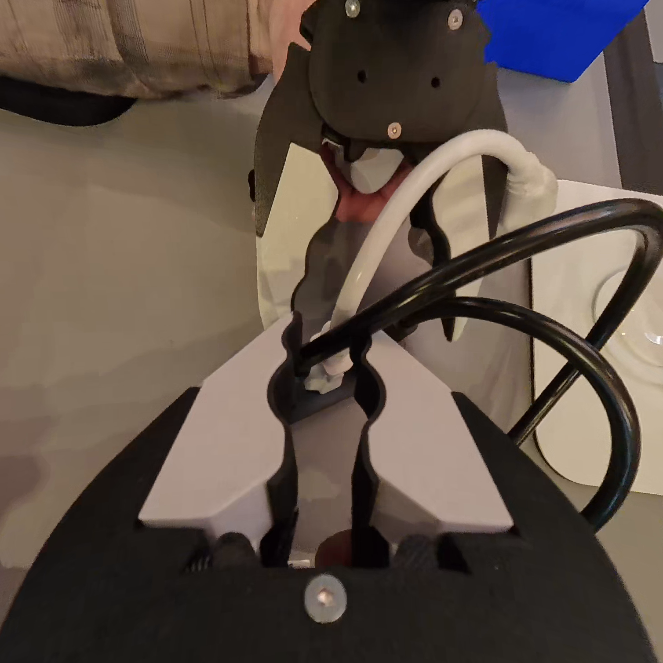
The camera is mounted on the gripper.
The range from the camera to pixel [595, 342] is 152 mm.
In this image, the depth of pixel [277, 261] is roughly 165 mm.
Along the camera's viewing axis, pixel [166, 547] is 56 mm out.
Measured from the camera, pixel [433, 565] is 55 mm away.
From the camera, pixel [562, 39] is more distant than pixel [35, 321] by 75 mm.
